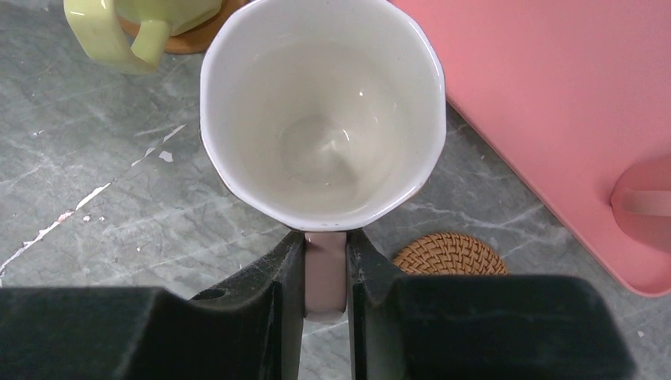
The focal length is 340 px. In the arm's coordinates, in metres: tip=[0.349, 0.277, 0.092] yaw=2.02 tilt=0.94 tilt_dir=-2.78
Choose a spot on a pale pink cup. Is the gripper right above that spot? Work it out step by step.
Pale pink cup: pixel (642, 193)
Where the gripper would land: (328, 231)
Offset right in the picture ≈ 0.179 m
Offset up in the picture ≈ 0.019 m
Picture right, in the arm's axes = (cos(yaw), sin(yaw)) = (cos(2.02), sin(2.02)) = (-0.434, 0.901)
Picture up, in the arm's axes = (-sin(yaw), cos(yaw)) = (-0.901, -0.434)
Move = offset right * picture right + offset up * picture up = 0.179 * (-0.434, 0.901) + 0.019 * (-0.901, -0.434) = (-0.095, 0.153) m
Target = tip + move = (0.349, 0.277) + (-0.095, 0.153) = (0.254, 0.430) m
Distance to move = sqrt((-0.095)^2 + 0.153^2) = 0.180 m
Lined up (within 0.02 m)? 0.180 >= 0.02, so no
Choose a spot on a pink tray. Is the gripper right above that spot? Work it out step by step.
Pink tray: pixel (558, 65)
Where the gripper would land: (328, 231)
Offset right in the picture ≈ 0.178 m
Offset up in the picture ≈ 0.118 m
Picture right, in the arm's axes = (cos(yaw), sin(yaw)) = (cos(2.02), sin(2.02)) = (-0.434, 0.901)
Picture up, in the arm's axes = (-sin(yaw), cos(yaw)) = (-0.901, -0.434)
Move = offset right * picture right + offset up * picture up = 0.178 * (-0.434, 0.901) + 0.118 * (-0.901, -0.434) = (-0.184, 0.109) m
Target = tip + move = (0.349, 0.277) + (-0.184, 0.109) = (0.165, 0.386) m
Distance to move = sqrt((-0.184)^2 + 0.109^2) = 0.214 m
Lined up (within 0.02 m)? 0.214 >= 0.02, so no
